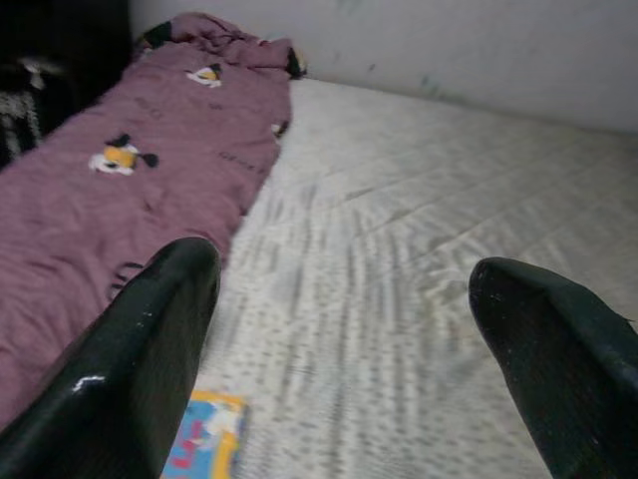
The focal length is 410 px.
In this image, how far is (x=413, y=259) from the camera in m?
0.67

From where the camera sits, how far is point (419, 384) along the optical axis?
0.49 meters

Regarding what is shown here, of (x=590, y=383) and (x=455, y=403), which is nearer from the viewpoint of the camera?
(x=590, y=383)

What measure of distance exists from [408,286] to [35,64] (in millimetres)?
1092

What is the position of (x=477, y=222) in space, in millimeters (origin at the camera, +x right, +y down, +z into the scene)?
(308, -35, 796)

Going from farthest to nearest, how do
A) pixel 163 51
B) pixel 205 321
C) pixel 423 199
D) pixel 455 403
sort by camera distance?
pixel 163 51
pixel 423 199
pixel 455 403
pixel 205 321

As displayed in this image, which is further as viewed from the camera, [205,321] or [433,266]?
[433,266]

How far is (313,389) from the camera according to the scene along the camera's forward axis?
0.46 m

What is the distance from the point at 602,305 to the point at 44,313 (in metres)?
0.49

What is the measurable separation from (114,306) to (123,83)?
1118 mm

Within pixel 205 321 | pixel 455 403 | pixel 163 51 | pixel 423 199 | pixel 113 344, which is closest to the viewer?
pixel 113 344

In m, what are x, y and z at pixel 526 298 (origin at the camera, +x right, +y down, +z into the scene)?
(0.041, 0.012, 0.080)

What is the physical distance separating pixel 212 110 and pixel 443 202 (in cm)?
56.7

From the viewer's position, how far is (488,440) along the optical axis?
0.44 metres

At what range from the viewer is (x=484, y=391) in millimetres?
490

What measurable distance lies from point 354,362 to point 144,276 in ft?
1.48

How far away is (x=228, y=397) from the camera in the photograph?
1.386 ft

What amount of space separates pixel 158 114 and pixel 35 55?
423 millimetres

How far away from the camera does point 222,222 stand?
63.7cm

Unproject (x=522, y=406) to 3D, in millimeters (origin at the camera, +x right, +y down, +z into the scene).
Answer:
(40, 33, 80)

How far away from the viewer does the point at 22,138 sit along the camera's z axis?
1128 millimetres

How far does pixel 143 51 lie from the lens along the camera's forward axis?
1.22 meters
